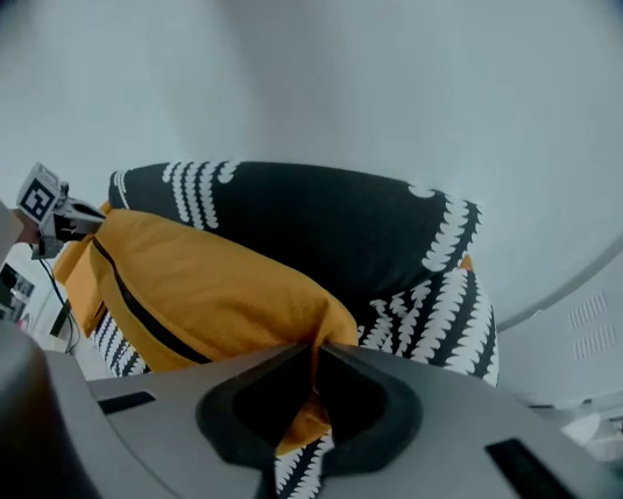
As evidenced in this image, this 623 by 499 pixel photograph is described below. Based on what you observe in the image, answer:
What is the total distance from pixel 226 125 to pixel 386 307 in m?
0.520

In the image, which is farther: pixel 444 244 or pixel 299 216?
pixel 299 216

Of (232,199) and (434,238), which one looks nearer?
(434,238)

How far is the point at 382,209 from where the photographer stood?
0.272 metres

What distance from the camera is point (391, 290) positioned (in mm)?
341

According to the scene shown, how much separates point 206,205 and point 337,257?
0.348m

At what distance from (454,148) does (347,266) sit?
0.899ft

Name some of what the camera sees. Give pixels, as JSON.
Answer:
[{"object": "cushion", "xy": [195, 293]}]

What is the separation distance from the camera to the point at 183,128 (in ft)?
1.084

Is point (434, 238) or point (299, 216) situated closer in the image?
point (434, 238)

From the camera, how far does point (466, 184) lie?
0.719 ft

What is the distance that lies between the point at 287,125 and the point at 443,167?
0.864 feet

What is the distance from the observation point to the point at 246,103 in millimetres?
254

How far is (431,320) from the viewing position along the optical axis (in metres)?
0.245

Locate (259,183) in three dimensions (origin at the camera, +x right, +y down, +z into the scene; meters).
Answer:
(-0.104, -0.132, 0.333)

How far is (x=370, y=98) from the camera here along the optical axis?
0.196m

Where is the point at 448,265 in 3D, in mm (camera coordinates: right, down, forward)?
(239, 26, 259)

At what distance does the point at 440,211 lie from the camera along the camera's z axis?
23.7 centimetres
